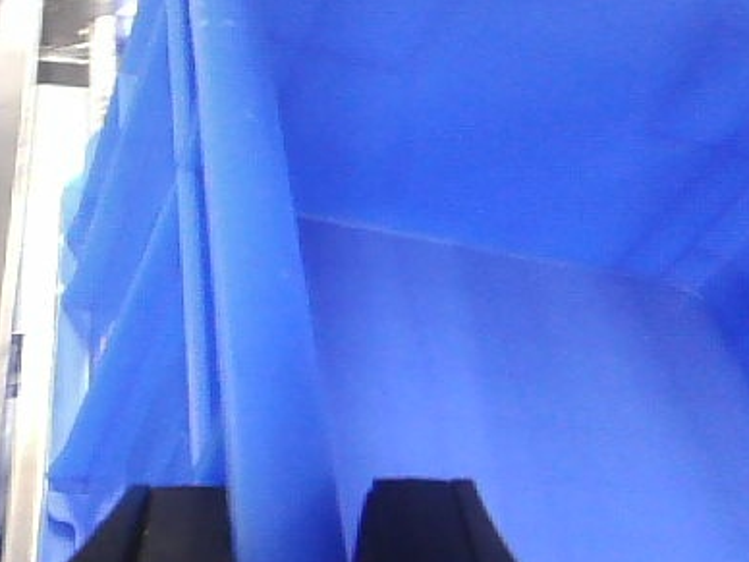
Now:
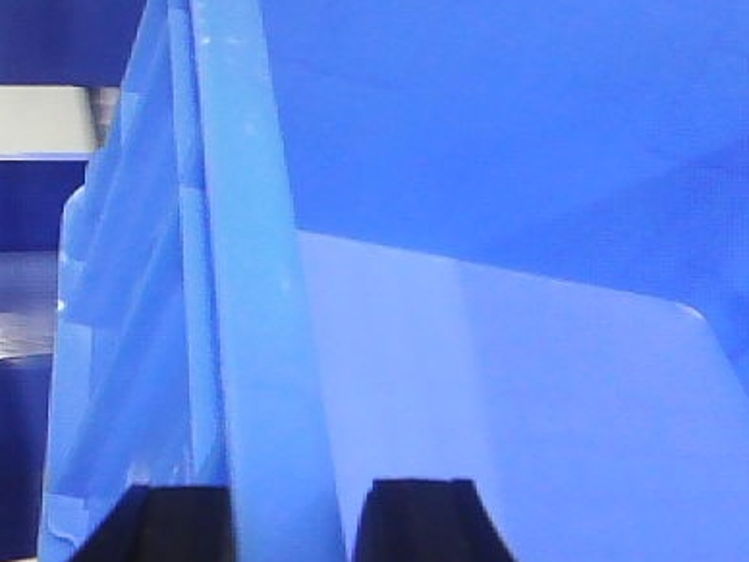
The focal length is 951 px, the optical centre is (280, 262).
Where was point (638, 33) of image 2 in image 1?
[636, 18]
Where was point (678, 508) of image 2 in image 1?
[675, 493]
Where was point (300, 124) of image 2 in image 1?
[298, 109]
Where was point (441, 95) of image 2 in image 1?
[439, 80]
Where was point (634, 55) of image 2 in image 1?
[633, 39]
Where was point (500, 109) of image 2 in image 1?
[499, 94]
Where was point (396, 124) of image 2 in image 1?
[394, 109]
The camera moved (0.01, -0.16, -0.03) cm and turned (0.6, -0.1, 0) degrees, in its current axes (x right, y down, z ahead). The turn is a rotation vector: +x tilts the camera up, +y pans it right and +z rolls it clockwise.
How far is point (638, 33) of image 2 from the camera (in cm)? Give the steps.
Same point in image 1: (636, 18)
Lens distortion: small
With the camera's turn undone = (636, 18) rotated by (-0.6, 0.1, 0) degrees = (637, 28)
Parallax in y = 28 − 33 = -5 px, too small to triangulate
Depth by eye ≈ 33.3 cm
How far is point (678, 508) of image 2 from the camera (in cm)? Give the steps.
Same point in image 1: (675, 493)
Lens distortion: small
With the camera's turn undone = (675, 493) rotated by (-0.6, 0.1, 0) degrees = (678, 504)
Parallax in y = 504 − 508 = -4 px, too small to triangulate
Depth by eye ≈ 37.3 cm
